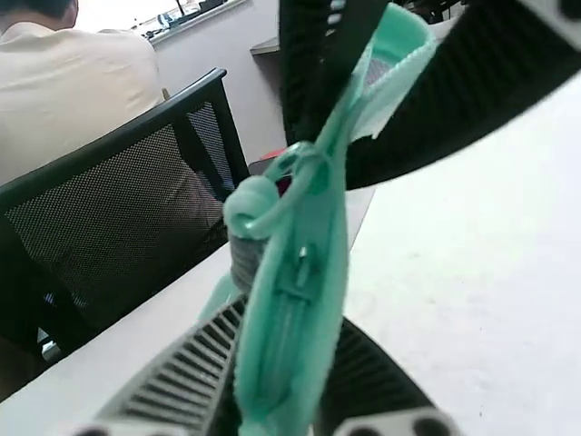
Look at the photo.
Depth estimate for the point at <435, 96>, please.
98 mm
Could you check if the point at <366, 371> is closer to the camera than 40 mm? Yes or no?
no
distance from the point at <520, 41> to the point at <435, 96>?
22 mm
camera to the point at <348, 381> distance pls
96 mm
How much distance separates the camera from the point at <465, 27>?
87 mm
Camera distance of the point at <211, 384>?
93 mm
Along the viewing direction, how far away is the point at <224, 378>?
96 mm
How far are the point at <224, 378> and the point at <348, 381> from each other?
29 mm
